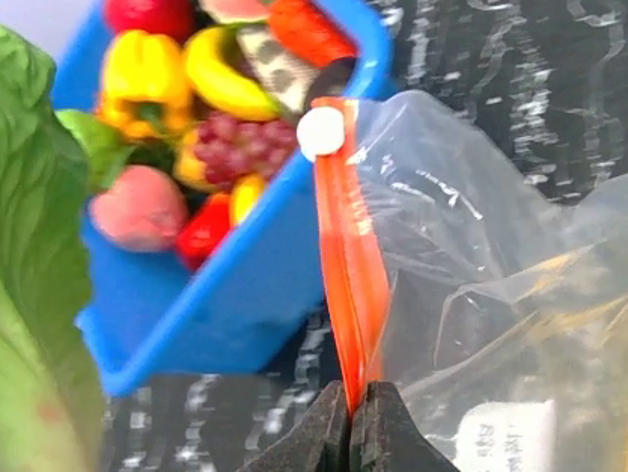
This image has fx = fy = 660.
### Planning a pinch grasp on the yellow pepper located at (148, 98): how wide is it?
Around 7.0 centimeters

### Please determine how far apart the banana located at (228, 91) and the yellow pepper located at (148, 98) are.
Around 7.0 centimeters

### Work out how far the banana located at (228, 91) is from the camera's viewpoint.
Around 52.4 centimeters

